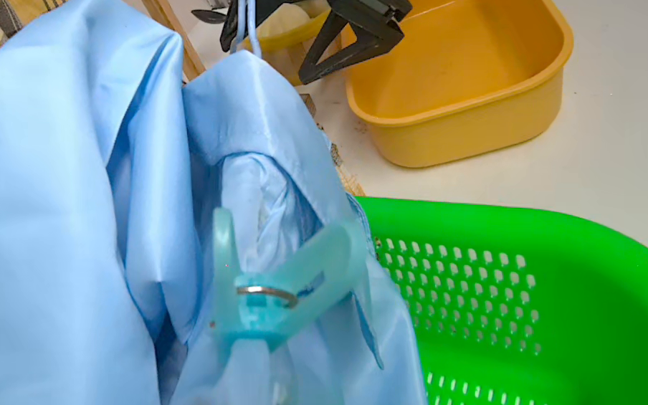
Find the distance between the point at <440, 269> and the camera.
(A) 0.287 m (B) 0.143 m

(A) 0.287 m

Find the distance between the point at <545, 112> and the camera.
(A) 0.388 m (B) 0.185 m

(A) 0.388 m

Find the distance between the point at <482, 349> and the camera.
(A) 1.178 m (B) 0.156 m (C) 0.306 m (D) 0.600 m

(C) 0.306 m

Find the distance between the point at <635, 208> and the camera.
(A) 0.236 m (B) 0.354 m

(B) 0.354 m

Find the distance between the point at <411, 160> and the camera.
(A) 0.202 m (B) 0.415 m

(B) 0.415 m

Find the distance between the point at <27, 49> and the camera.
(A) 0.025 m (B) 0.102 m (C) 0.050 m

(B) 0.102 m

